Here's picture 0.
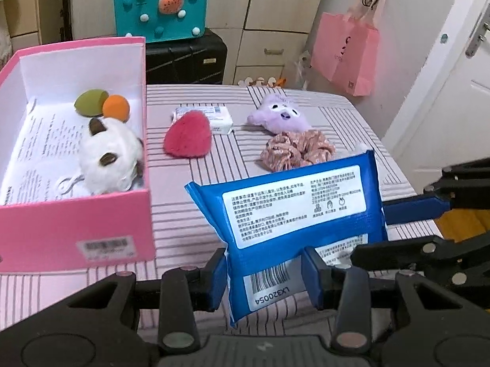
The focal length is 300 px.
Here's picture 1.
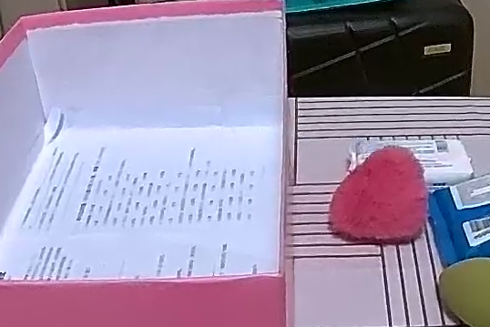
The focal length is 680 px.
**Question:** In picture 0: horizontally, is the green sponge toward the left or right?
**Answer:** Left.

